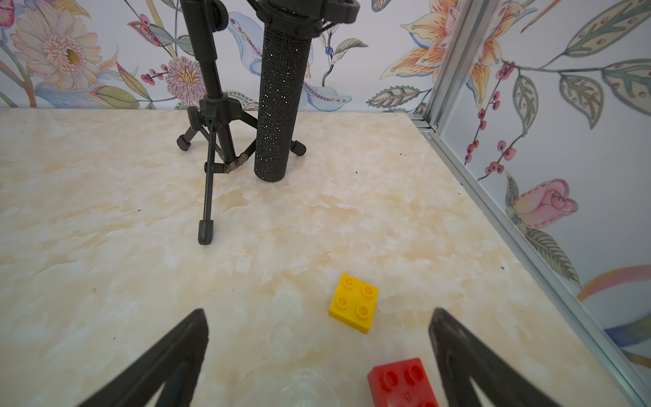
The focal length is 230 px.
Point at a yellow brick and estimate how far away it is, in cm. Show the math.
Location: (356, 294)
Edge pixels: (334, 294), (374, 311)
Span in the image = √((374 - 334)² + (311 - 294)²) = 43 px
True span ≈ 3.2 cm
Depth = focal length × true span / span in the image = 230 × 3.2 / 43 = 17.1 cm
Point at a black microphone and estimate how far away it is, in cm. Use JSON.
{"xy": [295, 20], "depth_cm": 16.5}
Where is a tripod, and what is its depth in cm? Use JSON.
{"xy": [211, 21], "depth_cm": 18.7}
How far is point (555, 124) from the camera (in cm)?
27.7
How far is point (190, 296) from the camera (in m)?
0.182
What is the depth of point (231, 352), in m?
0.158
